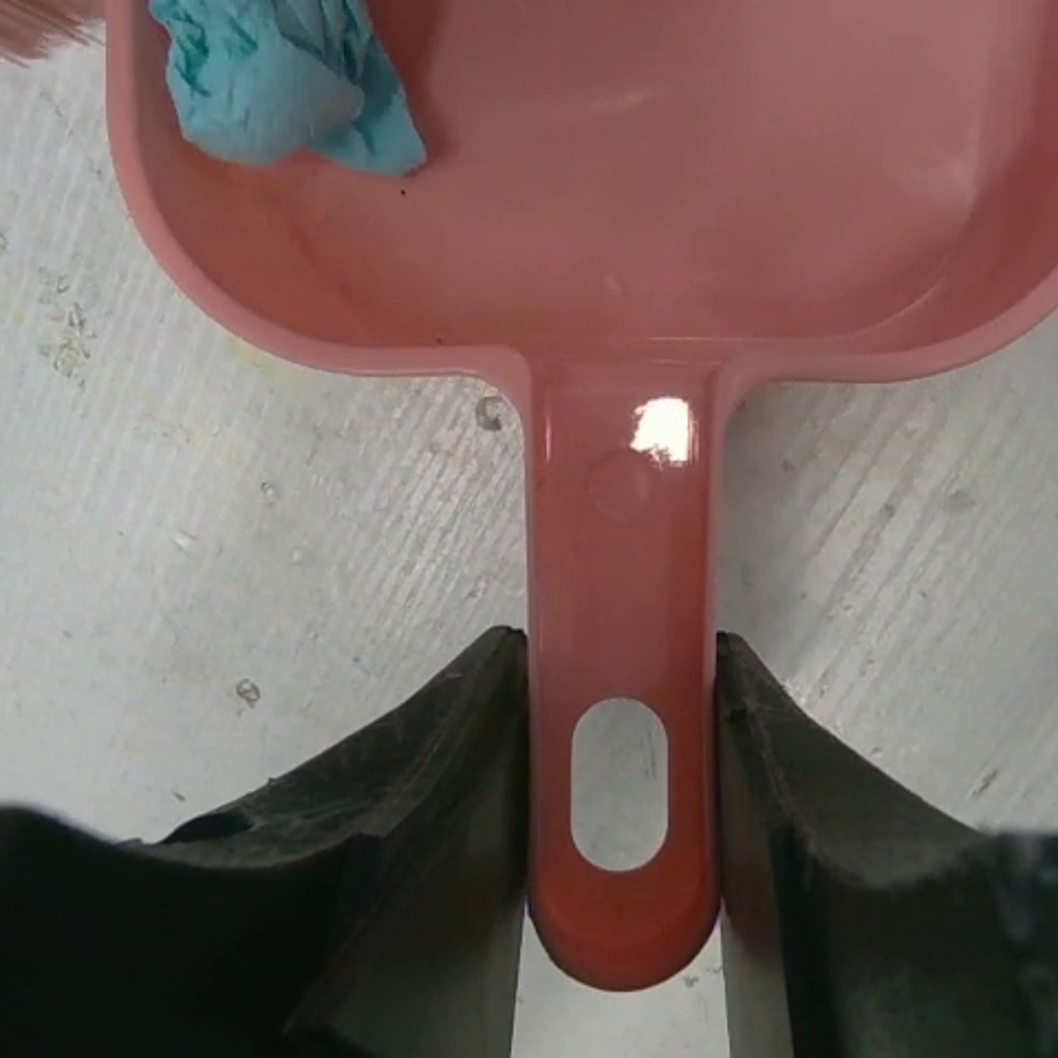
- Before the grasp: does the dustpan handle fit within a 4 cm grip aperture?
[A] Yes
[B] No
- [A] Yes
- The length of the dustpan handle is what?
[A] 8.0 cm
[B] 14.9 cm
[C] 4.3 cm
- [A] 8.0 cm
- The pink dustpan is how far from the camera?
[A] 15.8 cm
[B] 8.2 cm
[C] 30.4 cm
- [A] 15.8 cm
